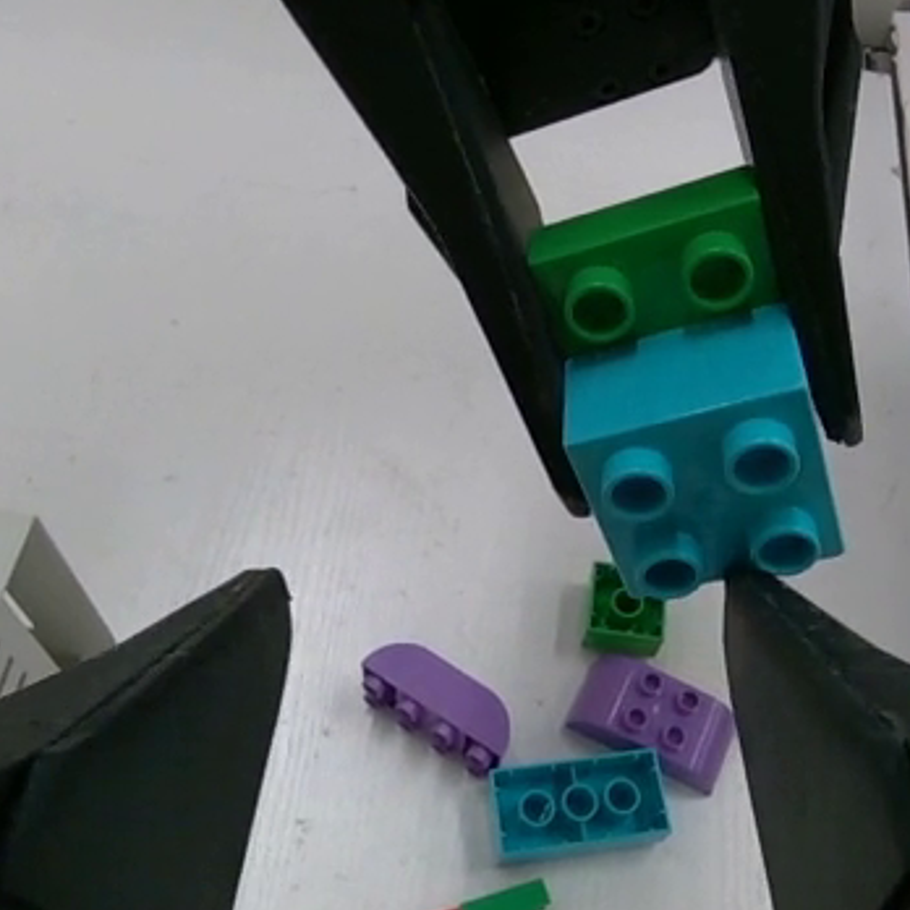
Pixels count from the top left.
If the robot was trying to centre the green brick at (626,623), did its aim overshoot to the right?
no
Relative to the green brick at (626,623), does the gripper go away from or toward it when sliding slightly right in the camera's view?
toward
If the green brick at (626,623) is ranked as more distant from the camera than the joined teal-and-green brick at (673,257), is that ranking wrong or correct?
correct
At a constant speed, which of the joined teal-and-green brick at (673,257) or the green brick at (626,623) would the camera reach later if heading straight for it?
the green brick
